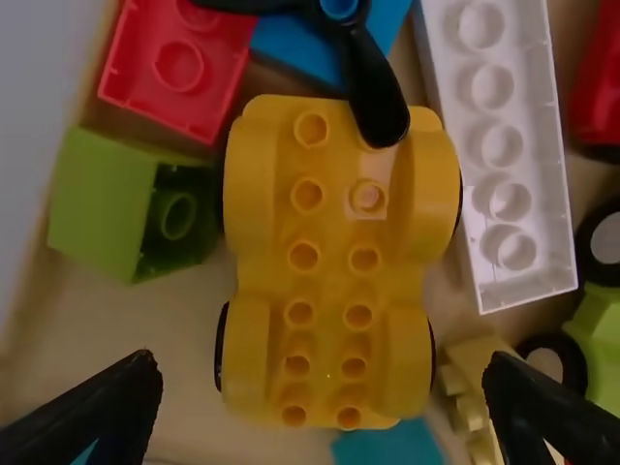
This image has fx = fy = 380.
sideways offset of the white block at (x=499, y=145) from fingertips:
right: 0.052 meters
sideways offset of the green block at (x=106, y=202) from fingertips:
left: 0.053 meters
sideways offset of the red block at (x=179, y=64) from fingertips:
left: 0.038 meters
the green block at (x=106, y=202) forward offset from the gripper tips along the gripper's axis:
0.016 meters
the red block at (x=179, y=64) distance along gripper axis:
0.041 meters
